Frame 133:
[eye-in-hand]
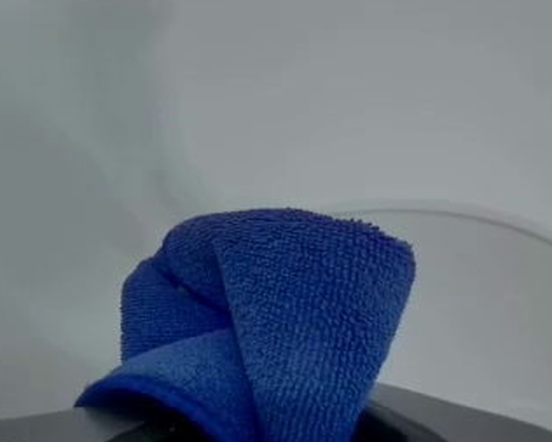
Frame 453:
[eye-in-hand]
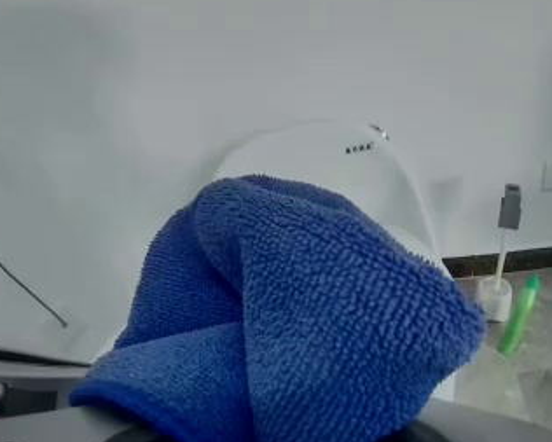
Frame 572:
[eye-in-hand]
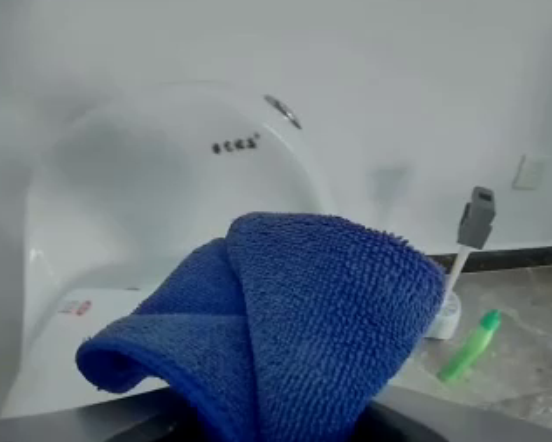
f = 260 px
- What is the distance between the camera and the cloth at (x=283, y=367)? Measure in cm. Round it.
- 6cm
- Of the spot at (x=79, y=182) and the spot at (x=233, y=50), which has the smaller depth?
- the spot at (x=79, y=182)
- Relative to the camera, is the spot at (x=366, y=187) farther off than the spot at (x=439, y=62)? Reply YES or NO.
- YES
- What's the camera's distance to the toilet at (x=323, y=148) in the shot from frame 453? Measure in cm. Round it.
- 47cm
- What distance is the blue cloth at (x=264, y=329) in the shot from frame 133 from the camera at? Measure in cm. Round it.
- 7cm
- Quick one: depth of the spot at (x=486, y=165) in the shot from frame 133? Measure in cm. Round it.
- 29cm
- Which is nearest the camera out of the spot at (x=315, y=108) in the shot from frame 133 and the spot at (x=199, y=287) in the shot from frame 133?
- the spot at (x=199, y=287) in the shot from frame 133
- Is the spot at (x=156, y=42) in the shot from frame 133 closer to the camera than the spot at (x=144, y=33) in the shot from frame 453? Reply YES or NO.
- YES
